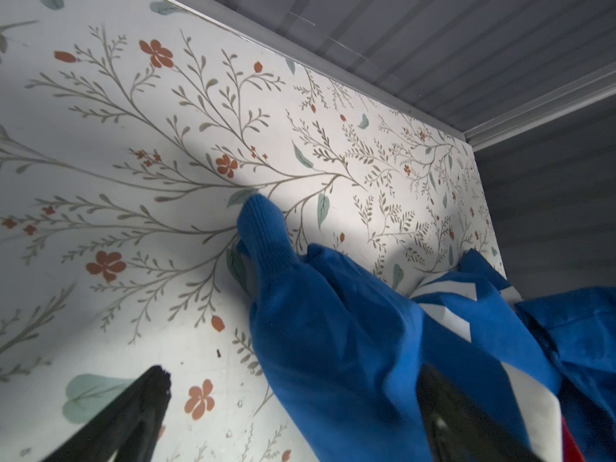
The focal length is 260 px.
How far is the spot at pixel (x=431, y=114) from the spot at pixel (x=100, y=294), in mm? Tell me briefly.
About 562 mm, straight-line.
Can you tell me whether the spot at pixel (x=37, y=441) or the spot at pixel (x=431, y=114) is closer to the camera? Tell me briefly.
Going with the spot at pixel (x=37, y=441).
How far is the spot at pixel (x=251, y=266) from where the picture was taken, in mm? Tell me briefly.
The depth is 171 mm.
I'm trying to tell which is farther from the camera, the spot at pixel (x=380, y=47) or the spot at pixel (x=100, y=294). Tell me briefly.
It's the spot at pixel (x=380, y=47).
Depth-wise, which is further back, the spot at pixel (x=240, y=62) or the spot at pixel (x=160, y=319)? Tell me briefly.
The spot at pixel (x=240, y=62) is more distant.
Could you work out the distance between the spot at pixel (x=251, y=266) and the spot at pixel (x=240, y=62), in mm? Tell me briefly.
~151 mm
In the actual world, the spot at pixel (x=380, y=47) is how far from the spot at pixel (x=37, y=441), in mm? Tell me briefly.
About 409 mm, straight-line.
